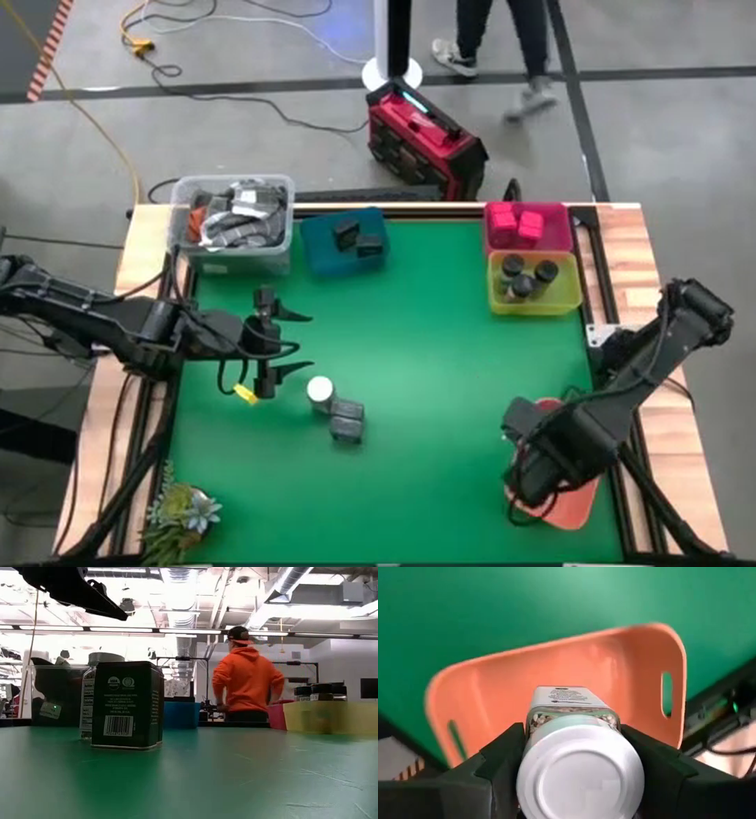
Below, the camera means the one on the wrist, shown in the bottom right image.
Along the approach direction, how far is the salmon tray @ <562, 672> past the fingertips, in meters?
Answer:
About 0.147 meters.
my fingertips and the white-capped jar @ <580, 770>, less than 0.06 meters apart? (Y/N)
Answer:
Y.
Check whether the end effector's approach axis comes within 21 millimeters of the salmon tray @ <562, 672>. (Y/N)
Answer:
Y.
